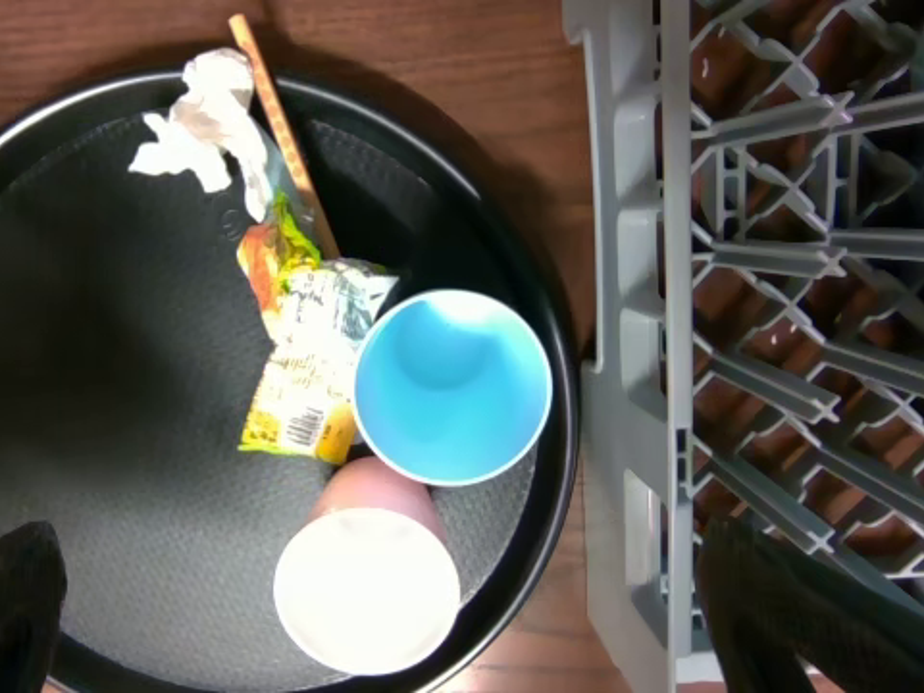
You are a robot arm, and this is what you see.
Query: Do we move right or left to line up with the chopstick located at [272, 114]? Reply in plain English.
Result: The chopstick located at [272, 114] lies to the gripper's left.
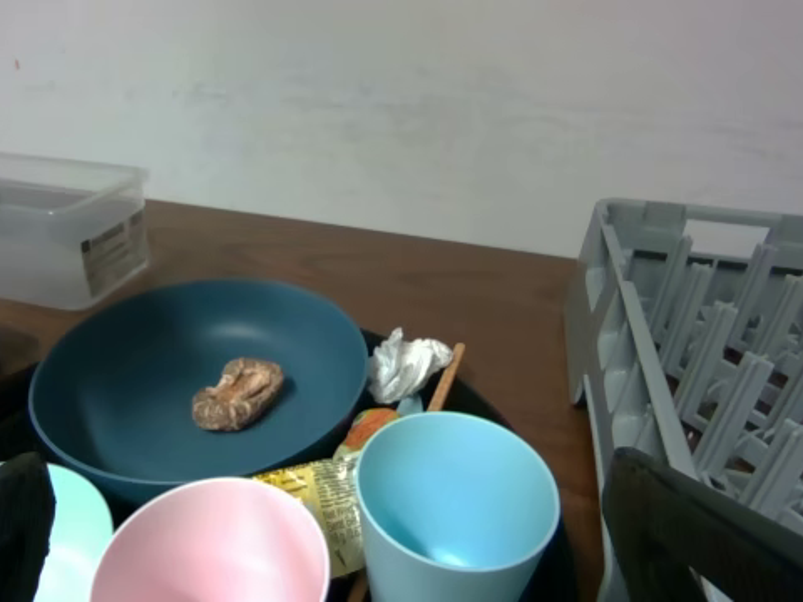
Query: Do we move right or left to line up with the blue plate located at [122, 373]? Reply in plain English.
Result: The blue plate located at [122, 373] lies to the gripper's left.
